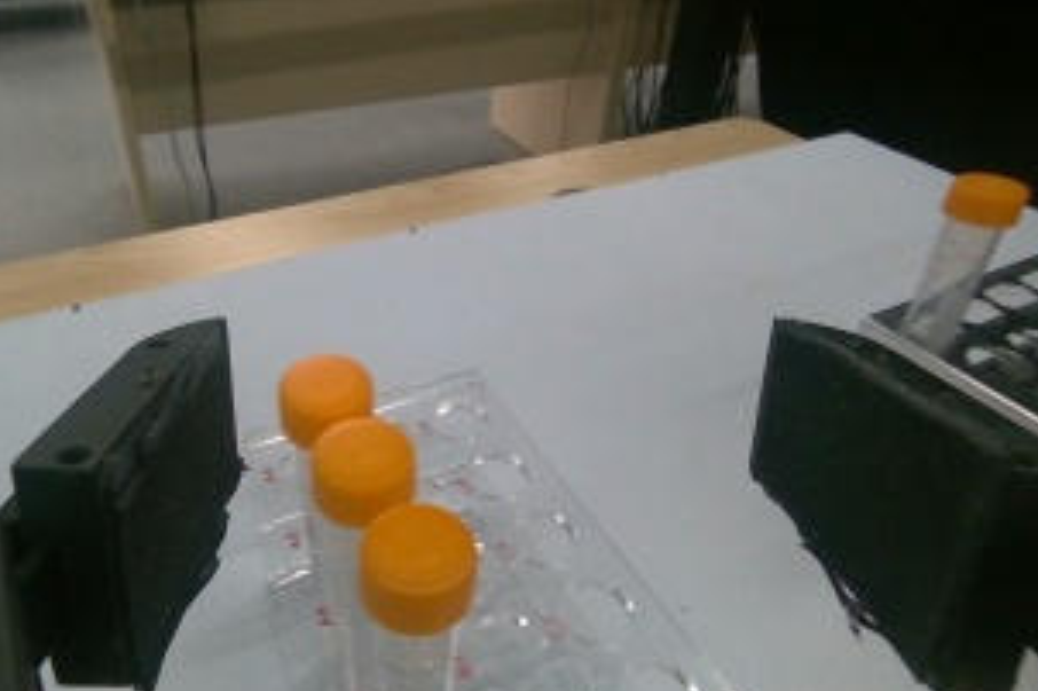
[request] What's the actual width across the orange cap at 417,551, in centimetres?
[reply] 1.9 cm, roughly.
